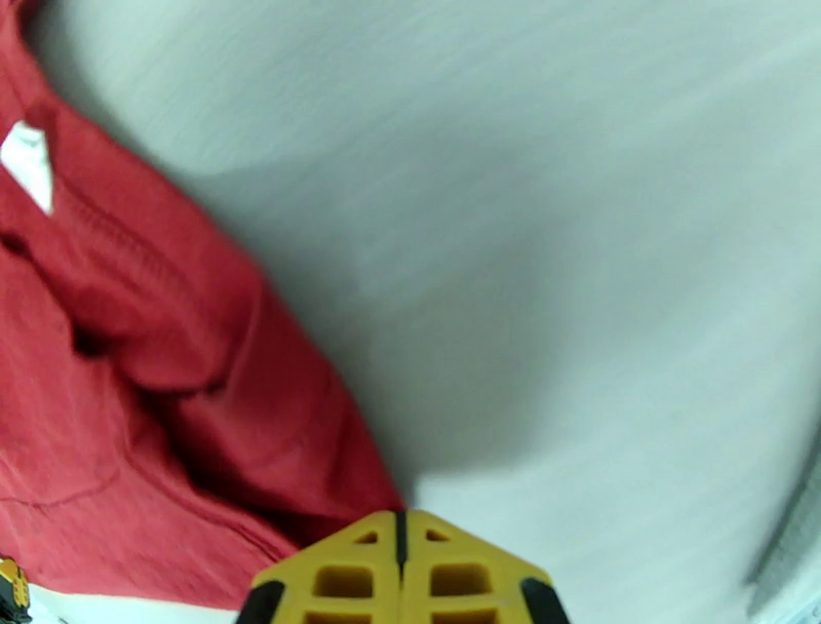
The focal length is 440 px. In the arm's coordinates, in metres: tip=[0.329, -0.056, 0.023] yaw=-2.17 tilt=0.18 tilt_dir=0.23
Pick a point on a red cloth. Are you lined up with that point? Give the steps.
Red cloth: at (154, 411)
Spot straight below the gripper: (426, 494)
Gap right in the image ≈ -0.069 m
Gap up in the image ≈ 0.023 m
Image right, in the arm's axes = (cos(yaw), sin(yaw)) = (cos(-2.17), sin(-2.17)) = (-0.564, -0.826)
Image up, in the arm's axes = (-sin(yaw), cos(yaw)) = (0.826, -0.564)
Move = gap right × image right + gap up × image up = -0.069 × (-0.564, -0.826) + 0.023 × (0.826, -0.564) = (0.058, 0.044) m
Goal = tip + move = (0.329, -0.056) + (0.058, 0.044) = (0.387, -0.012) m
Length of the move = √(0.058² + 0.044²) = 0.073 m
Lined up (within 0.02 m)? 0.073 ≥ 0.02, so no
